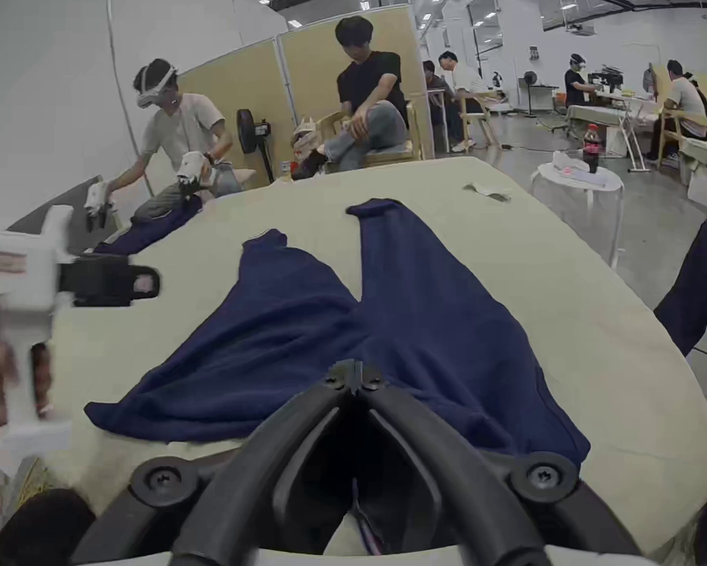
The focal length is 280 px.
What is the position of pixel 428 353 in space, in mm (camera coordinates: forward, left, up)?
(267, -75, -72)

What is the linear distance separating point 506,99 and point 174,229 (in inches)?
306.80

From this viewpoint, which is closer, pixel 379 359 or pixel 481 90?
pixel 379 359

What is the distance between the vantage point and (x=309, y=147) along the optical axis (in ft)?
5.70

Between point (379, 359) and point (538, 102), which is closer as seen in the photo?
point (379, 359)

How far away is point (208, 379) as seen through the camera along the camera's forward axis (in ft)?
0.97

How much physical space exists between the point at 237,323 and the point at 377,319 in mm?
185

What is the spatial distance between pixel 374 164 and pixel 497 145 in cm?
219.1

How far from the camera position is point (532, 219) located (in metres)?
0.47

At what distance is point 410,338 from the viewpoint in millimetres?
295

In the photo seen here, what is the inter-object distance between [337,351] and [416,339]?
0.09 meters

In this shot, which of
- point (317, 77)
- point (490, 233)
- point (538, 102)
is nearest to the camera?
point (490, 233)

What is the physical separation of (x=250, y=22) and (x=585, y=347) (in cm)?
503.5

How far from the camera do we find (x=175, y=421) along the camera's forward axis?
0.828ft

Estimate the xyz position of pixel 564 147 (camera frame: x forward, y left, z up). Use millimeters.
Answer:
(2463, -2643, 1577)

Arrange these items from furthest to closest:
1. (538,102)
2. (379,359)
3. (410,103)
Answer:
1. (538,102)
2. (410,103)
3. (379,359)

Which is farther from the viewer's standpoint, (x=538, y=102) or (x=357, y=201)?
(x=538, y=102)

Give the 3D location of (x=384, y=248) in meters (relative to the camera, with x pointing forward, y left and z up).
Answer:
(0.460, -0.052, 0.058)

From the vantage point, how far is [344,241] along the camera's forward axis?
543mm

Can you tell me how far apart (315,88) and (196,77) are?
3.367 ft

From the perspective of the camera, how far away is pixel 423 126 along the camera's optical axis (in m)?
1.62

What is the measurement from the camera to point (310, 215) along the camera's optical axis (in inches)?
27.47

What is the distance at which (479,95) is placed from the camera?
7.482ft
